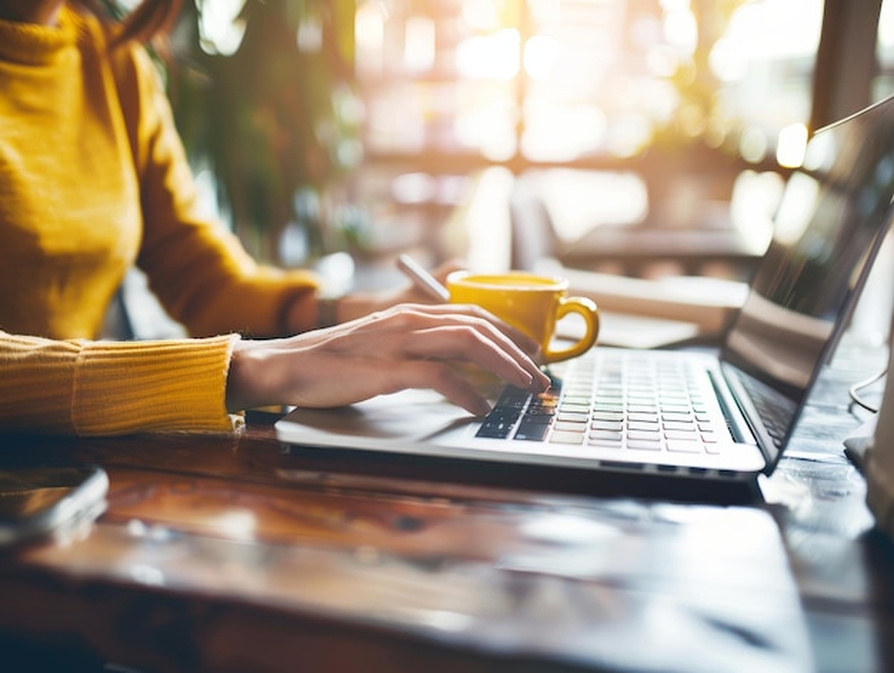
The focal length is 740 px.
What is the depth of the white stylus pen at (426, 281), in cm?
75.9
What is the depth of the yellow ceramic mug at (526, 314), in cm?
66.9
